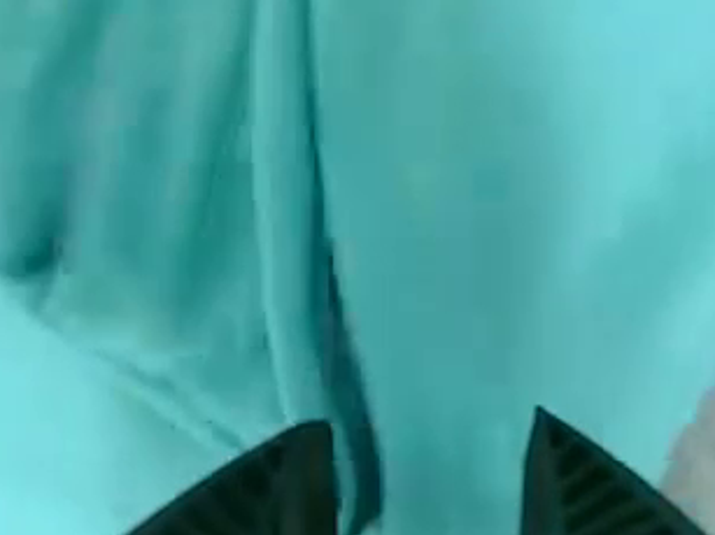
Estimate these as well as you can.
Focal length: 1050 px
<question>Which one's further back, the spot at pixel column 145, row 294 or the spot at pixel column 576, row 447?</question>
<answer>Looks like the spot at pixel column 145, row 294.</answer>
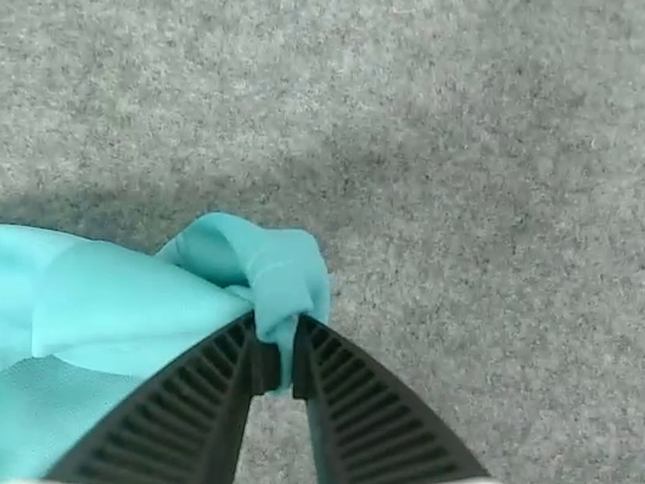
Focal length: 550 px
<question>Which one's further back, the spot at pixel column 166, row 231 or the spot at pixel column 405, row 443?</question>
<answer>Looks like the spot at pixel column 166, row 231.</answer>
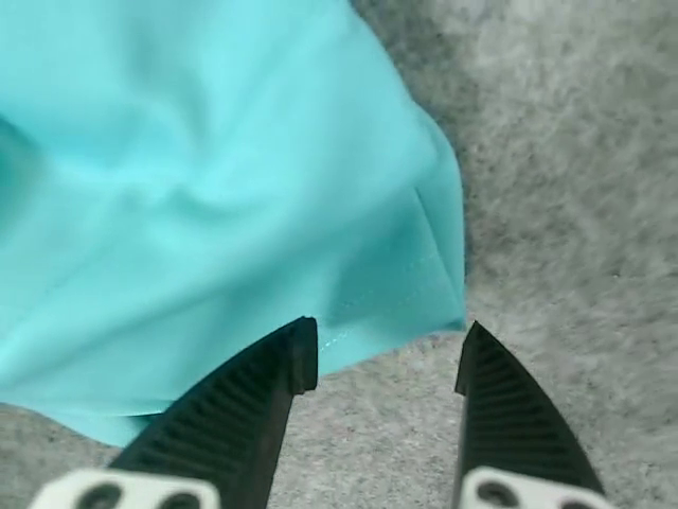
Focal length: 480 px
<question>Which one's further back, the spot at pixel column 67, row 467 or the spot at pixel column 512, row 322?</question>
<answer>Looks like the spot at pixel column 67, row 467.</answer>
